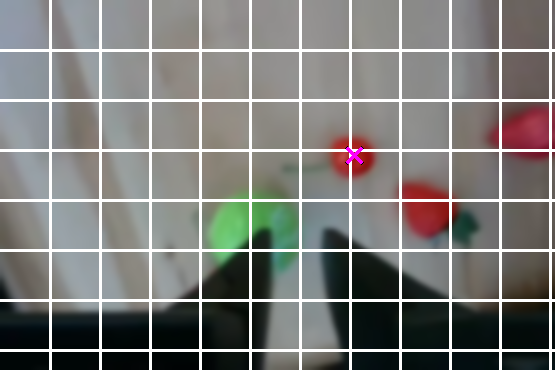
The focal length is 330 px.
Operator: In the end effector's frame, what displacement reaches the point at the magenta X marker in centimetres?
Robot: 3.5 right, then 0.9 up, then 8.5 forward
